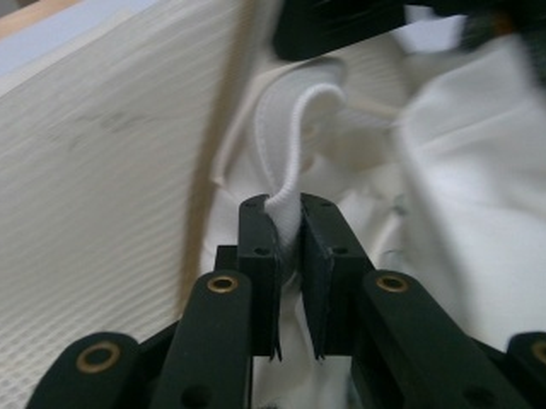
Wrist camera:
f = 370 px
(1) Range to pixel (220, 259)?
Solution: around 83mm
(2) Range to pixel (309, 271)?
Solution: around 87mm
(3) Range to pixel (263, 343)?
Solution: around 76mm
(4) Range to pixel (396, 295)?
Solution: around 67mm
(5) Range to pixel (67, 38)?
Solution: around 309mm
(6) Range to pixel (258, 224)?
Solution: around 88mm
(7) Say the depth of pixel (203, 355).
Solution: around 53mm
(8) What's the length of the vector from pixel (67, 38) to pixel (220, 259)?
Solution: around 324mm
